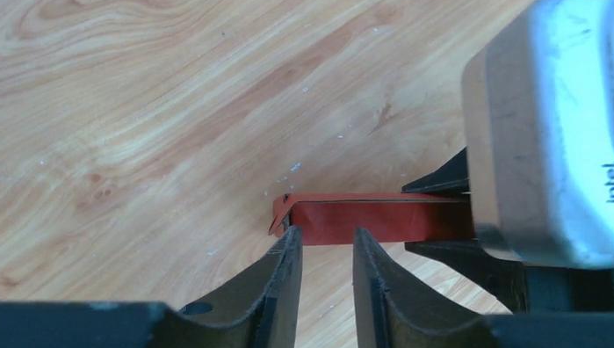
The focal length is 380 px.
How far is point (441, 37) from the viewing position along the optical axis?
0.928 feet

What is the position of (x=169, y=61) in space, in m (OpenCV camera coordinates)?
(-0.088, -0.072, 0.253)

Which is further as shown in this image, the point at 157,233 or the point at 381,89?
the point at 381,89

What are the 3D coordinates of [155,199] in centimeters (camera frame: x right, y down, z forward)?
(-9.6, 1.6, 24.7)

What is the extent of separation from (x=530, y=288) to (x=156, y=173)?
21.6 centimetres

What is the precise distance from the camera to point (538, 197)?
0.054m

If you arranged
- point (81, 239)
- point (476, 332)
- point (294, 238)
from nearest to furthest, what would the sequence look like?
1. point (476, 332)
2. point (294, 238)
3. point (81, 239)

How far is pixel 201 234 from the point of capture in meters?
0.250

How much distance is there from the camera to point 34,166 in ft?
0.780

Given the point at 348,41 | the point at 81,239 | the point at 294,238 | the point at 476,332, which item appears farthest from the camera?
the point at 348,41

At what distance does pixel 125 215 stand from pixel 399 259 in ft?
0.611

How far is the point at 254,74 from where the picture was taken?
0.261m

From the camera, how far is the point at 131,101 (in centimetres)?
24.8

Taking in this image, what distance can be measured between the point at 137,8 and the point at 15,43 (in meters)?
0.073

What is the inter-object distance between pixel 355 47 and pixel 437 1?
76 mm

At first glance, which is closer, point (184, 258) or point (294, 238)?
point (294, 238)

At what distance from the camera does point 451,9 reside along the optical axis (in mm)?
285

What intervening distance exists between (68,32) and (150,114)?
6.8 cm

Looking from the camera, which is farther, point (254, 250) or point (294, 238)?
point (254, 250)

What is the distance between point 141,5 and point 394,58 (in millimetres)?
172

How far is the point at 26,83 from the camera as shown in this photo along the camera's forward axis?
9.44 inches

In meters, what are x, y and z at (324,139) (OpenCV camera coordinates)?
(0.013, -0.024, 0.266)

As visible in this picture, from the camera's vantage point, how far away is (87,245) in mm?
240
